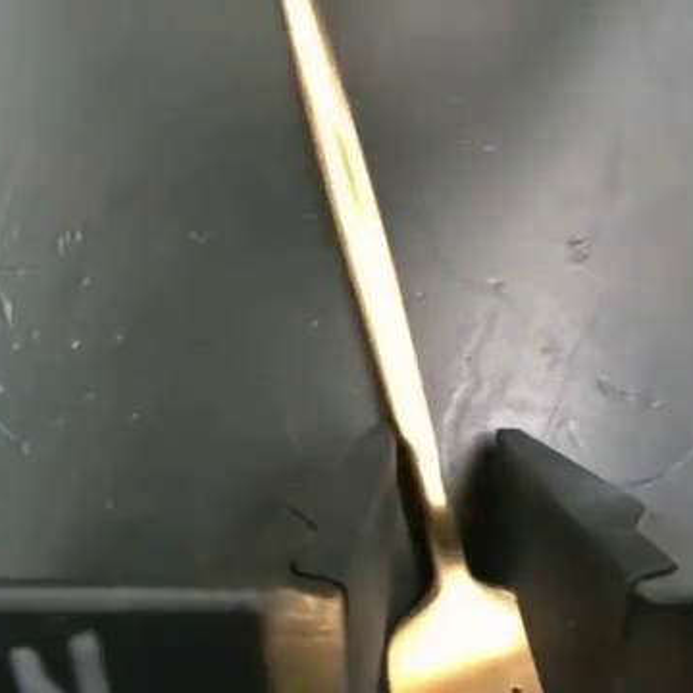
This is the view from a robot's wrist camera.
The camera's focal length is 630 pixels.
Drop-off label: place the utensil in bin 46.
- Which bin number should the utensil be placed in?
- The utensil should be placed in bin 46.
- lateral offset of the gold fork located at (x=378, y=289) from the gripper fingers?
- left by 0.012 meters
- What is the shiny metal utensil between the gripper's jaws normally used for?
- It is normally used for eating food.
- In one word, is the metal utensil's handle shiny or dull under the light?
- Shiny
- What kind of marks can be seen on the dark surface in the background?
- Small scratches and scuffs
